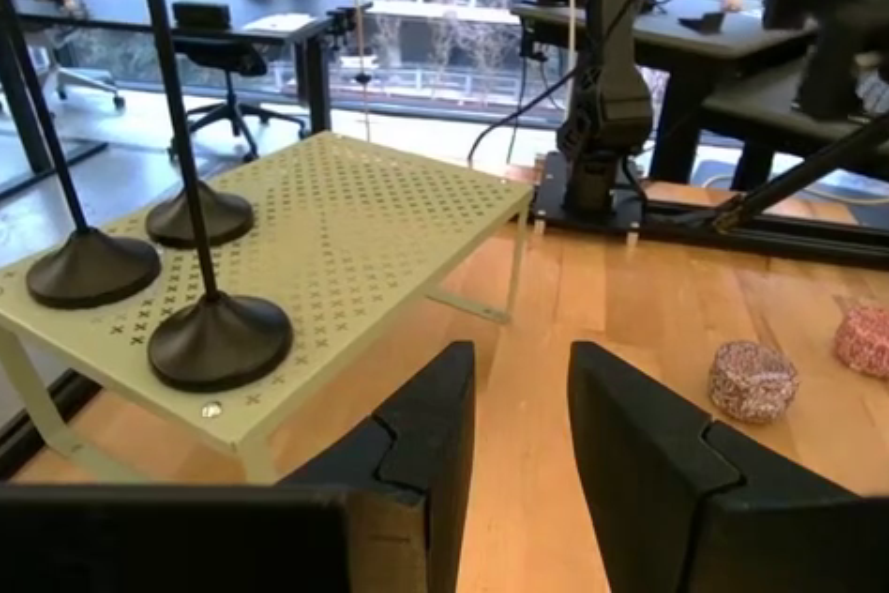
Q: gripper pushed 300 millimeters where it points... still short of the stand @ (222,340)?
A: No
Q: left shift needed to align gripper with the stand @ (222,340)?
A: Yes
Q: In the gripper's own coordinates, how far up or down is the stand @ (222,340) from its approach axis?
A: 79 millimeters down
